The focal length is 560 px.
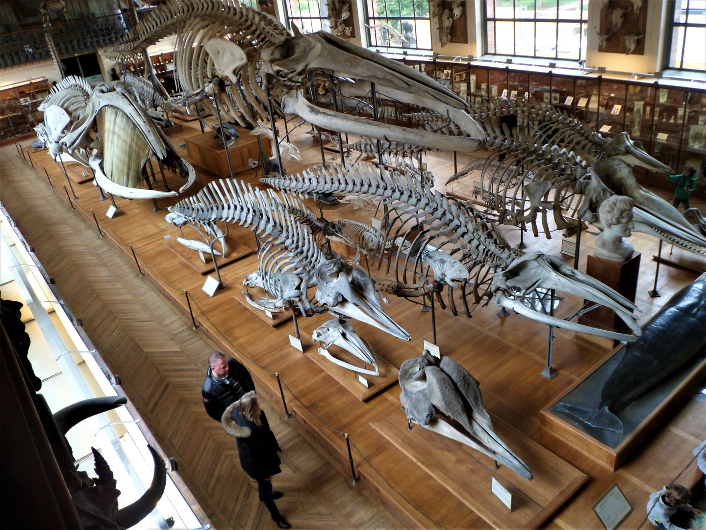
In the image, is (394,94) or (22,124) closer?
(394,94)

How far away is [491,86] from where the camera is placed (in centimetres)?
1247

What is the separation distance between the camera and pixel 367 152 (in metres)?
9.35

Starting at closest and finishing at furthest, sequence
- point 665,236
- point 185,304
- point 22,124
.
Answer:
point 665,236 < point 185,304 < point 22,124

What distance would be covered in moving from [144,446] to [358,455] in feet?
9.06

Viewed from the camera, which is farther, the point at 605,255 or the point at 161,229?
the point at 161,229

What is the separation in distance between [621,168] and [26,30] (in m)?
19.6

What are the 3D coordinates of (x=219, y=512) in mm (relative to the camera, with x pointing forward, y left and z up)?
(4703, 1119, -2067)

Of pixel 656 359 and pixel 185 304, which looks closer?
pixel 656 359

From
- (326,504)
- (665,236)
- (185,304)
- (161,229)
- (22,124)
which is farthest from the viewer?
(22,124)

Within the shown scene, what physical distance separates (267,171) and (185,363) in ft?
18.4

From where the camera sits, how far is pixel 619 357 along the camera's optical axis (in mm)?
5145

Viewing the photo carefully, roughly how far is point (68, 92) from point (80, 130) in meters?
1.51

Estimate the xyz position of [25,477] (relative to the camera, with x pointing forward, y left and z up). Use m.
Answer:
(0.42, 0.25, -0.16)

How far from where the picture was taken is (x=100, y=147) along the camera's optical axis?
415 inches

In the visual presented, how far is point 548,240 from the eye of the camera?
789 centimetres

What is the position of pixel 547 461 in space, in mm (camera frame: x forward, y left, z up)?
(4438, -1540, -1552)

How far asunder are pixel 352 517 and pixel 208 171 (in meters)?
9.70

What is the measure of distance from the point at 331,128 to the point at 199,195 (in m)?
2.81

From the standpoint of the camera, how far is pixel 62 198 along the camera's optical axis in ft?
40.2

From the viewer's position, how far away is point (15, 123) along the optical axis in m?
18.3

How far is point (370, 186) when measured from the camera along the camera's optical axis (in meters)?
6.14

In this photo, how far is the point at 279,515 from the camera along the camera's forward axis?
14.7 feet
